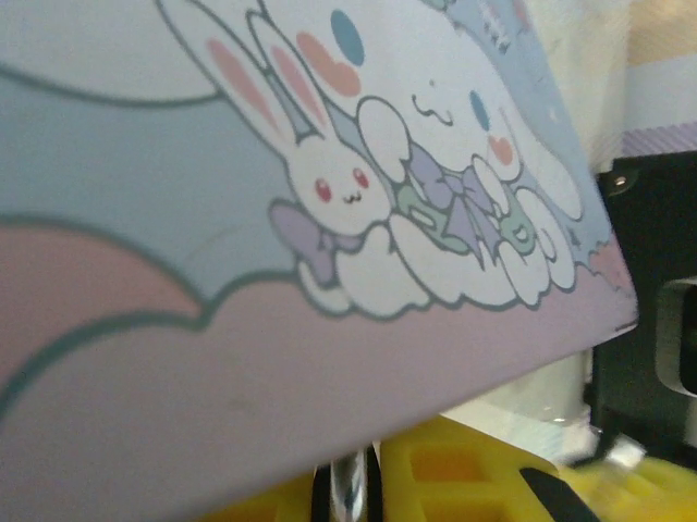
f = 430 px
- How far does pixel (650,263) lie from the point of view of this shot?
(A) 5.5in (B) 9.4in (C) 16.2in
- C
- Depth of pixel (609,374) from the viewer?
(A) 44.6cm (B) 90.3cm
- A
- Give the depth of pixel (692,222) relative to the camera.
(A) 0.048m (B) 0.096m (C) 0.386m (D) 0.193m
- C
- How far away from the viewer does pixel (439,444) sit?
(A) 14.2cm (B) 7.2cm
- B
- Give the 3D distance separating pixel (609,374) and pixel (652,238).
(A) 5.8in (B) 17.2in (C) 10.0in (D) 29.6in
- A
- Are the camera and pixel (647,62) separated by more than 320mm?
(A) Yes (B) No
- A
